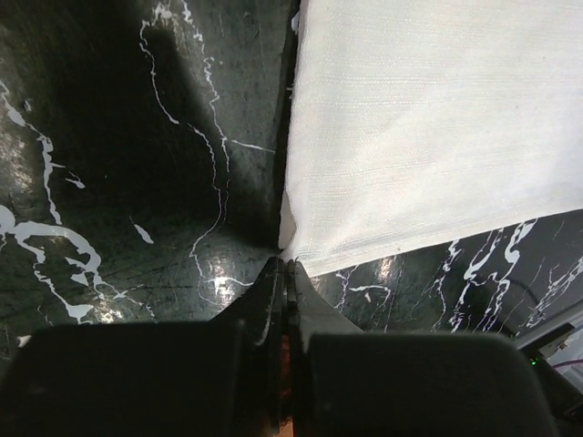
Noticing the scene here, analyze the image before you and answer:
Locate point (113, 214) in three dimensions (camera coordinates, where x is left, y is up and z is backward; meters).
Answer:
(0.059, 0.002, -0.116)

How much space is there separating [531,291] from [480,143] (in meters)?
0.252

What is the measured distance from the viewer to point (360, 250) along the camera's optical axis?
180mm

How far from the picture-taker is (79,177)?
0.344ft

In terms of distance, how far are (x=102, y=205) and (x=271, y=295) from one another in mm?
62

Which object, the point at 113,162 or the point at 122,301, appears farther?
the point at 122,301

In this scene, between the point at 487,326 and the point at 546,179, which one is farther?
the point at 487,326

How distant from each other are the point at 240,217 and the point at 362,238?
0.217ft

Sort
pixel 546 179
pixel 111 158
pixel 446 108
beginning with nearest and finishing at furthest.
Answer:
pixel 111 158 < pixel 446 108 < pixel 546 179

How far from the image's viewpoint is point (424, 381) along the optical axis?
3.1 cm

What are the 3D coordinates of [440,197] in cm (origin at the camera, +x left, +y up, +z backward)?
(-7.7, 1.3, -18.5)

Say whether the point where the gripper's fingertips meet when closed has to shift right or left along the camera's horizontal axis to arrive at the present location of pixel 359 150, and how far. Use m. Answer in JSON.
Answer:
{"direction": "right", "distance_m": 0.029}

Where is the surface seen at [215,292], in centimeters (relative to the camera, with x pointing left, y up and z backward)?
(3.4, -3.1, -15.7)

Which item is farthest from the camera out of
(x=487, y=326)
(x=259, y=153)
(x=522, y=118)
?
(x=487, y=326)

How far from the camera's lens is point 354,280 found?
20.0 cm

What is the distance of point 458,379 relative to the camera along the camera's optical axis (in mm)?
32

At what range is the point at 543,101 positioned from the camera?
18.0 centimetres

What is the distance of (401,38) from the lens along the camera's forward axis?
0.126 metres

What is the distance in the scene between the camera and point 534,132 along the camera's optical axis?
191 millimetres

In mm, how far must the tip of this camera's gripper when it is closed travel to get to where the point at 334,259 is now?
34

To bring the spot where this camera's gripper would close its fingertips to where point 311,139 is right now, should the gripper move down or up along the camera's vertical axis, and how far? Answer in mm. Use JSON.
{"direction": "up", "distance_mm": 50}

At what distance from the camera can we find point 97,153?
0.103 metres

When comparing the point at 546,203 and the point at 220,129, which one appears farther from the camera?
the point at 546,203

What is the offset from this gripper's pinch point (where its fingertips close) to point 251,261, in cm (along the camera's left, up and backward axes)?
(1.6, 0.2, -0.7)

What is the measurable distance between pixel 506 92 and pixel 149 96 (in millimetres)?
156

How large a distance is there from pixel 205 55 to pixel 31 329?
113 mm

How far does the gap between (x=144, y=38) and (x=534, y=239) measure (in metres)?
0.306
